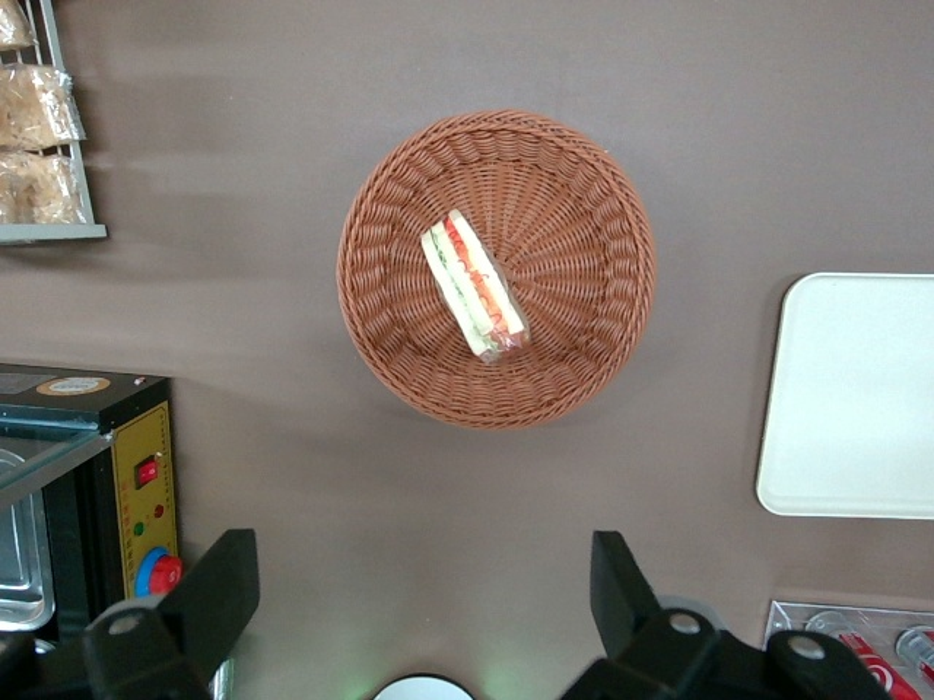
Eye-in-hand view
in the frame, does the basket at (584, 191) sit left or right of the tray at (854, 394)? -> left
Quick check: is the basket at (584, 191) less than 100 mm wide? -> nope
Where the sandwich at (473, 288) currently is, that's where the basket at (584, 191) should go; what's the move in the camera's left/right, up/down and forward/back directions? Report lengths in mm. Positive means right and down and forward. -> -104, 96, -47
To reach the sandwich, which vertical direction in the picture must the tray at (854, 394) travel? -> up
